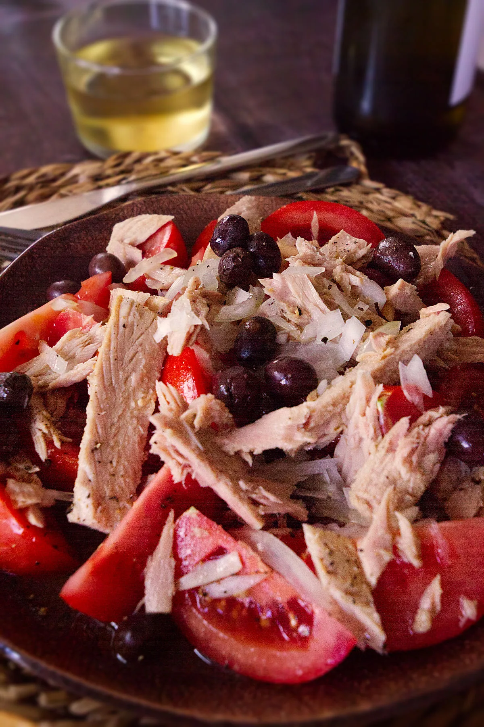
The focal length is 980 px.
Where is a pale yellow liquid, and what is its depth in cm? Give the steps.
Position in the image: (141, 95)
Opposite edges: (68, 99), (211, 90)
Apparent span = √((211 - 68)² + (99 - 90)²) = 143 px
Actual span ≈ 7.2 cm
Distance = focal length × actual span / apparent span = 980 × 7.2 / 143 = 49.3 cm
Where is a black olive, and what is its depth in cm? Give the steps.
Position in the image: (140, 635)
Opposite edges: (114, 652), (169, 616)
Apparent span = √((169 - 114)² + (652 - 616)²) = 66 px
Actual span ≈ 1.8 cm
Distance = focal length × actual span / apparent span = 980 × 1.8 / 66 = 26.7 cm
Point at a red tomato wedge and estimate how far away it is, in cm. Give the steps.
Position in the image: (253, 616)
Opposite edges: (174, 548), (322, 673)
Apparent span = √((322 - 174)² + (673 - 548)²) = 194 px
Actual span ≈ 5.2 cm
Distance = focal length × actual span / apparent span = 980 × 5.2 / 194 = 26.3 cm
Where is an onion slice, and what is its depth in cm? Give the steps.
Position in the image: (287, 566)
Opposite edges: (243, 527), (338, 611)
Apparent span = √((338 - 243)² + (611 - 527)²) = 127 px
Actual span ≈ 3.5 cm
Distance = focal length × actual span / apparent span = 980 × 3.5 / 127 = 27.0 cm
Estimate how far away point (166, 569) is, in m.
0.272
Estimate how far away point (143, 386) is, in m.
0.308
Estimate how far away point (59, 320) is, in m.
0.335
